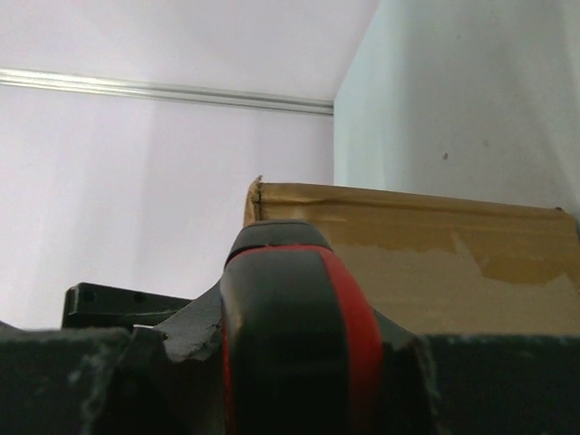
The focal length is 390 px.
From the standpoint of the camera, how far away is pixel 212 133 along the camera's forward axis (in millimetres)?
978

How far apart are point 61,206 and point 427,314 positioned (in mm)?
894

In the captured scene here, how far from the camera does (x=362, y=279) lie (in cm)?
21.3

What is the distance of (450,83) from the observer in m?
0.42

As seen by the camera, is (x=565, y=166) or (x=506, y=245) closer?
(x=506, y=245)

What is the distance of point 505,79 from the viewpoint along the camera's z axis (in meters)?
0.33

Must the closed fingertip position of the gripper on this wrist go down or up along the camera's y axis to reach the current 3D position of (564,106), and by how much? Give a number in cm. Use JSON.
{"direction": "up", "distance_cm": 9.3}

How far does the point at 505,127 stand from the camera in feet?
1.06

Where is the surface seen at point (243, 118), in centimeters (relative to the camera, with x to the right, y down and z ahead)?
(-12.1, -25.6, 100.3)

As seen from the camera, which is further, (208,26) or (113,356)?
(208,26)

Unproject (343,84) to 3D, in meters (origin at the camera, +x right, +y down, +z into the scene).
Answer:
(0.121, -0.306, 0.900)

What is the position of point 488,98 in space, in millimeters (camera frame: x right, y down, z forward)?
(177, -107, 351)

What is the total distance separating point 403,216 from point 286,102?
836mm

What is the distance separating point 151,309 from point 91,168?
75.9cm

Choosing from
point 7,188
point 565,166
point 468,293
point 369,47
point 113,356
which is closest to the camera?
point 113,356

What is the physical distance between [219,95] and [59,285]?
1.895 feet

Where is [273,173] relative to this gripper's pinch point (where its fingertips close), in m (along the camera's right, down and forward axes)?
(-0.038, -0.128, 0.826)

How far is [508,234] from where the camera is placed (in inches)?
8.95

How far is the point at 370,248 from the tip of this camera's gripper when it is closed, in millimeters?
84

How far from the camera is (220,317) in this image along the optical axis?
87 mm

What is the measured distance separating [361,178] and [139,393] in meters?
0.69

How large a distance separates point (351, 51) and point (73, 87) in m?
0.67

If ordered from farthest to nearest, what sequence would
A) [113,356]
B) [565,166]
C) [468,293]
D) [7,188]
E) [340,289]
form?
[7,188]
[565,166]
[468,293]
[340,289]
[113,356]

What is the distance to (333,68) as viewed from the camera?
87.3 centimetres

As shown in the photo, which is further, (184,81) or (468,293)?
(184,81)

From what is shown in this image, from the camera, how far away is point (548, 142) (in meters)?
0.28

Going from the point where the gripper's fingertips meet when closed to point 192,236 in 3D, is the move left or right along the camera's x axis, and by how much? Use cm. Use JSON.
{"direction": "left", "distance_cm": 22.3}
